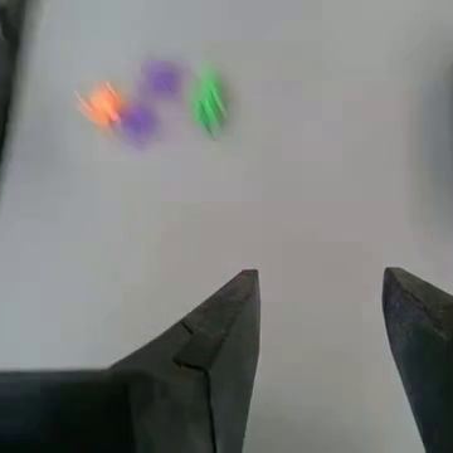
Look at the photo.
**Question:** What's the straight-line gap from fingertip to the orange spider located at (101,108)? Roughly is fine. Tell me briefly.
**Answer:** Measured from the fingertips, the orange spider located at (101,108) is 8 inches away.

